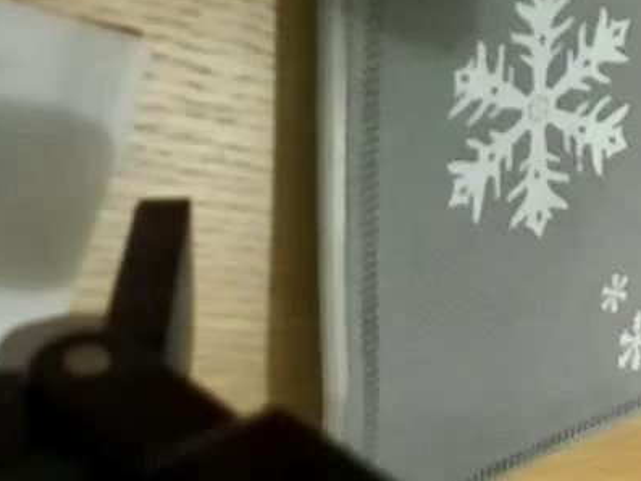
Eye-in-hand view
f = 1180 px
measured depth of the surface at column 586, row 410: 238 millimetres
the surface at column 554, row 333 camera range: 224 millimetres
range to the surface at column 131, row 391: 113 millimetres
nearer item, the surface at column 577, row 260 vs the surface at column 249, row 200: the surface at column 249, row 200
the surface at column 201, row 189 depth: 178 millimetres
